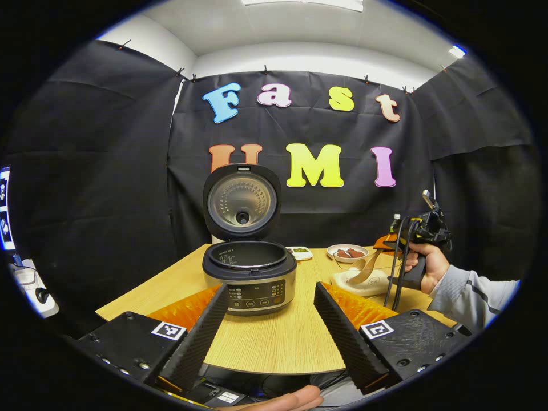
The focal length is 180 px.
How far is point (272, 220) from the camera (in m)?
0.544
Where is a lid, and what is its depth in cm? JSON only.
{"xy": [243, 184], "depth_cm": 48.2}
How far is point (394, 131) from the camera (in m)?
0.961
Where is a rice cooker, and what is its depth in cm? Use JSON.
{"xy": [238, 221], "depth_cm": 52.1}
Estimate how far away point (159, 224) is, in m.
0.888
